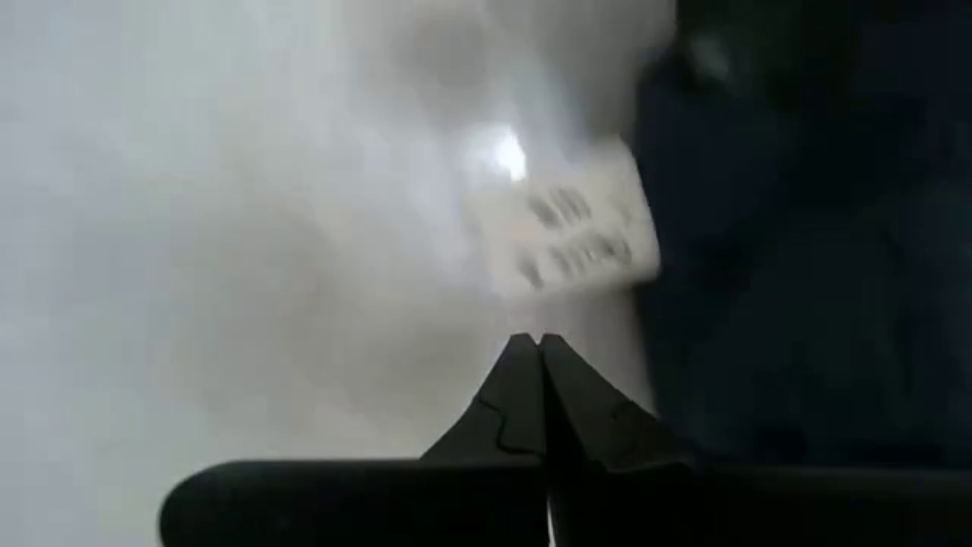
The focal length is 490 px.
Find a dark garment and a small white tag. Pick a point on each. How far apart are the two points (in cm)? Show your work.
Dark garment: at (805, 304), depth: about 14.5 cm
Small white tag: at (568, 227), depth: about 15.2 cm
Offset in the image plane: about 7.4 cm
Depth offset = 15.2 - 14.5 = 0.7 cm
Total distance = sqrt(offset in the image plane^2 + depth offset^2) = sqrt(7.4^2 + 0.7^2) = 7.4 cm
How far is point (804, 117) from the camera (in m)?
0.132
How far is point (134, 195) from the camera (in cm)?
12.8
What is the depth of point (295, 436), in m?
0.137
